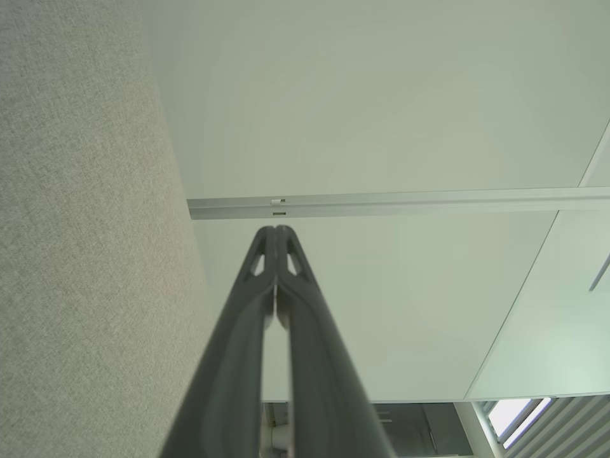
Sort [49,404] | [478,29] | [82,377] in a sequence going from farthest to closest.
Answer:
[478,29] > [82,377] > [49,404]

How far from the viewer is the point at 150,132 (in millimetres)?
297

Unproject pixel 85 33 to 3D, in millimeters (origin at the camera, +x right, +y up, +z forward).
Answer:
(-156, 141, 193)

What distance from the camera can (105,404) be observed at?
0.711 feet

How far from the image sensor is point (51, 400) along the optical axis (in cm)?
16.5

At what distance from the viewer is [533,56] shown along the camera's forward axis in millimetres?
582

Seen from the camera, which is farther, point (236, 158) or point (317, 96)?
point (236, 158)

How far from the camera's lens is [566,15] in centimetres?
54.1

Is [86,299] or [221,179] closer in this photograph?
[86,299]

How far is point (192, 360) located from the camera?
0.412 m

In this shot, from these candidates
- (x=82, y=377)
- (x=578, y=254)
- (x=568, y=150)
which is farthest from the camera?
(x=578, y=254)

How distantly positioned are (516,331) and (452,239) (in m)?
0.478

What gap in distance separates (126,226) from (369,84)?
54.4 centimetres

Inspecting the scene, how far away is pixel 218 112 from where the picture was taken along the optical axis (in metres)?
0.647

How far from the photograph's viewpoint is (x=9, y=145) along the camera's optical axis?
0.136 m

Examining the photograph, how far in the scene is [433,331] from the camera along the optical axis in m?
1.060

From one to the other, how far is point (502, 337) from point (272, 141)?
0.974 metres

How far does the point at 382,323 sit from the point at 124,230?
3.067ft

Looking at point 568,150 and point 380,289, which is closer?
point 568,150

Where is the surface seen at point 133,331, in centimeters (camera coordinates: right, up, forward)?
(-15.0, -9.1, 25.6)

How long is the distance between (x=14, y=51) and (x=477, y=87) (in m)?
0.704

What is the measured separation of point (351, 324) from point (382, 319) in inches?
3.92

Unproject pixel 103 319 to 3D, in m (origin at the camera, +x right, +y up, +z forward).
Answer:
(-0.150, -0.068, 0.213)
